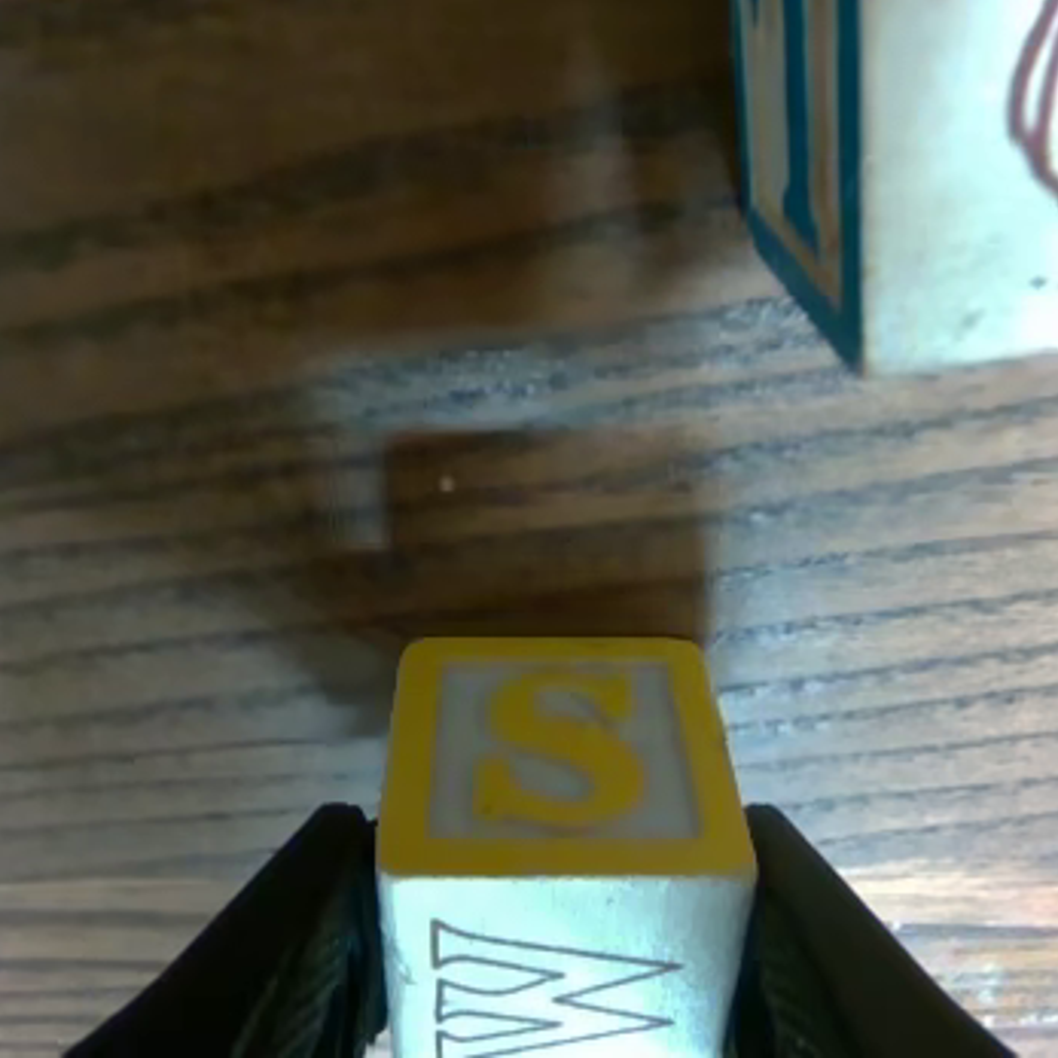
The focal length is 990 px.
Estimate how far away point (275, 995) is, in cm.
6.4
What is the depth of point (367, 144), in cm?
7.6
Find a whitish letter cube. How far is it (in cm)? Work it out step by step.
Location: (565, 846)
Endpoints: (379, 849), (751, 849)
Size in the image = 751 - 379 = 372 px
True size ≈ 2.9 cm
Distance = focal length * true size / size in the image = 990 * 2.9 / 372 = 7.7 cm
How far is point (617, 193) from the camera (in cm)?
7.8
